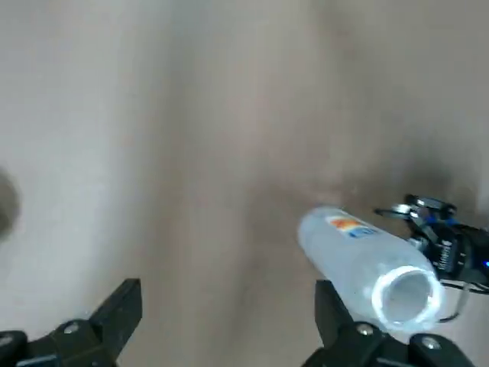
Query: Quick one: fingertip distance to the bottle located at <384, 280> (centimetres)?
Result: 18.0
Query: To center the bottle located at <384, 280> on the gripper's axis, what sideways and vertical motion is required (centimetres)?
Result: 13.4 to the right, 4.9 down
